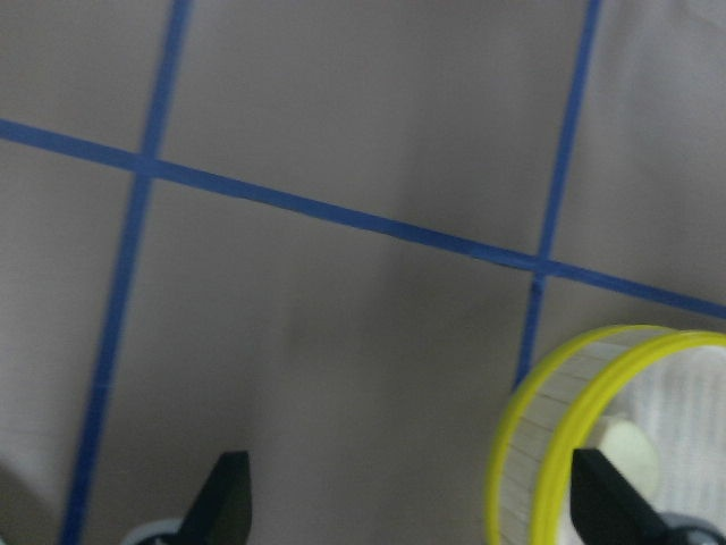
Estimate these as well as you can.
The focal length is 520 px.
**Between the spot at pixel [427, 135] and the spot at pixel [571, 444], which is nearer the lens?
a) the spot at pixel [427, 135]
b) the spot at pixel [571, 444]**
b

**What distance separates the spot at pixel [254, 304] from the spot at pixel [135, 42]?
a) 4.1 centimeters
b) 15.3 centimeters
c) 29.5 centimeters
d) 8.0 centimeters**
b

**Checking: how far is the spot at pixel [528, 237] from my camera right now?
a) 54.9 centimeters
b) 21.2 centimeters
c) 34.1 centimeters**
c

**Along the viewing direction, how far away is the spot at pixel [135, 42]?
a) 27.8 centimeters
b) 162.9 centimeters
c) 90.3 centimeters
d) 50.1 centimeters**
a

